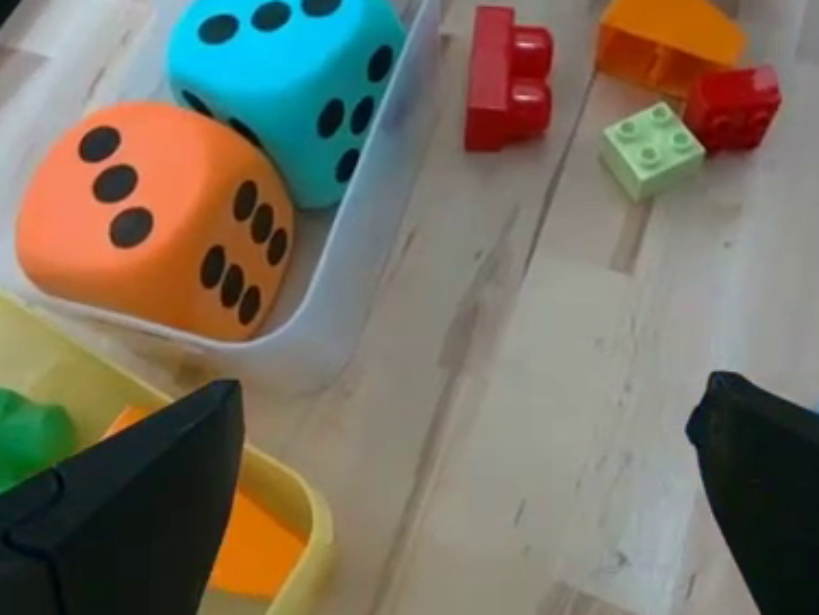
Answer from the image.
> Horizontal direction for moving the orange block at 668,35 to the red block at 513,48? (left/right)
Left.
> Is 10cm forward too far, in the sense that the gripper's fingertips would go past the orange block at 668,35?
No.
